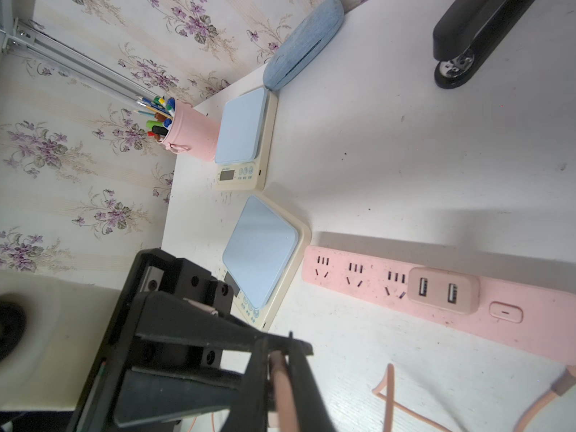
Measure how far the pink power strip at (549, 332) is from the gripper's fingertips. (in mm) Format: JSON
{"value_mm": 201}
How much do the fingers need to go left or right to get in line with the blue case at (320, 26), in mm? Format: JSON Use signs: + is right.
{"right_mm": 63}
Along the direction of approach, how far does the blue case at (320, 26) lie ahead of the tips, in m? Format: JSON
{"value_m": 0.38}
